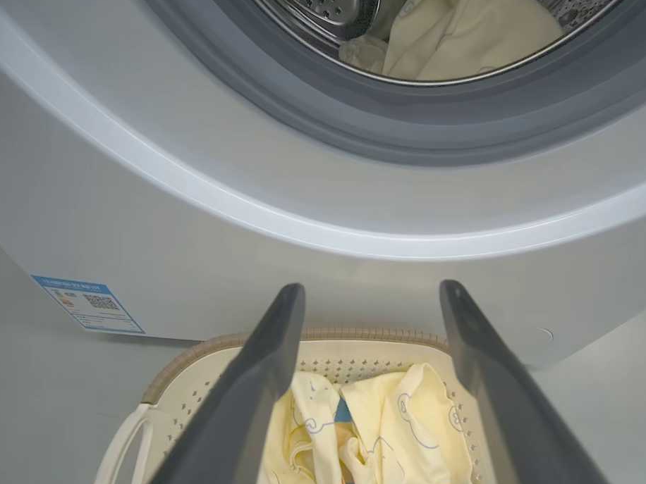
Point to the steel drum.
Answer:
[333,5]

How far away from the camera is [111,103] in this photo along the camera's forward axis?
0.15 m

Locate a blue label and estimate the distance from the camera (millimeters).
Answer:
(89, 304), 248 millimeters

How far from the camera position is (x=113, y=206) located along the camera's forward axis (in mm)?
179

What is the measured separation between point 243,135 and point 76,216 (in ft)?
0.31

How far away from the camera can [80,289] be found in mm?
233

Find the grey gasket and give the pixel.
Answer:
[410, 135]

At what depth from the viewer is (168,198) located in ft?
0.57

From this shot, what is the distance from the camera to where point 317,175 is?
186 mm

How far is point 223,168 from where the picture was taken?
180 mm

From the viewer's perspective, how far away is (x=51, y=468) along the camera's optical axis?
28.8cm

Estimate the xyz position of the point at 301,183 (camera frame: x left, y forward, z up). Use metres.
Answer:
(0.011, 0.189, 0.032)

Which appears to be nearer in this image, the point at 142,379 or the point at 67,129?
the point at 67,129

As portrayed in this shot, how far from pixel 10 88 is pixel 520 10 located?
29.5cm

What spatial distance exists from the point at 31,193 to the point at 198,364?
0.466ft

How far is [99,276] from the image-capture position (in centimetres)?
22.2

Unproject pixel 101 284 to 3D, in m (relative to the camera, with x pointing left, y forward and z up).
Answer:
(0.136, 0.229, -0.026)
